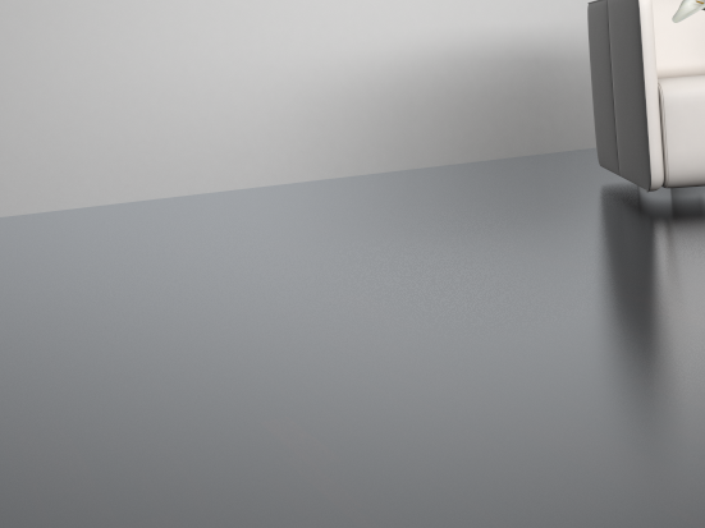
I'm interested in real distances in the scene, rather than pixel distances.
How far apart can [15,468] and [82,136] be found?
309 cm

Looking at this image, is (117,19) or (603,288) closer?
(603,288)

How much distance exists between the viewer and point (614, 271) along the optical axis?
2.49m

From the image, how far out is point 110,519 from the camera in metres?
1.37

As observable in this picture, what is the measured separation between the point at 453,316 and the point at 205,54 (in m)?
2.74

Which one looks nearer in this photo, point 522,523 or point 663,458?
point 522,523

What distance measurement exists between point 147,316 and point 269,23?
2541 millimetres

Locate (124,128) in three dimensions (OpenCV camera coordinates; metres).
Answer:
(-0.91, -0.54, 4.56)

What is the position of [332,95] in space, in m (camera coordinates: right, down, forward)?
(-0.09, -0.73, 4.87)

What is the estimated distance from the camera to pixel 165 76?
4.59 metres

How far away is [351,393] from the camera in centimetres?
177

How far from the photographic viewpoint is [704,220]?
10.0 ft

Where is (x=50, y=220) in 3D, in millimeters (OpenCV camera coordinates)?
(-1094, -165, 4212)

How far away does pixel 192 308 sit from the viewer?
247 cm

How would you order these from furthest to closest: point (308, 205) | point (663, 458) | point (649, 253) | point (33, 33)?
point (33, 33) → point (308, 205) → point (649, 253) → point (663, 458)

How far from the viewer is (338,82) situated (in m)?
4.87

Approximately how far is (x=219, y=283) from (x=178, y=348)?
23.8 inches

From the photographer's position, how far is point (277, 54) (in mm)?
4751

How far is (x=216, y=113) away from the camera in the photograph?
4691 mm

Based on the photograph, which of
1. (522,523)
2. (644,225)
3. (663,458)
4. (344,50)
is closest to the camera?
(522,523)

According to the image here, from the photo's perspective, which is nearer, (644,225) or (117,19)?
(644,225)

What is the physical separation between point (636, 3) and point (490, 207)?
2.68 ft

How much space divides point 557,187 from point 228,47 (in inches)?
60.7
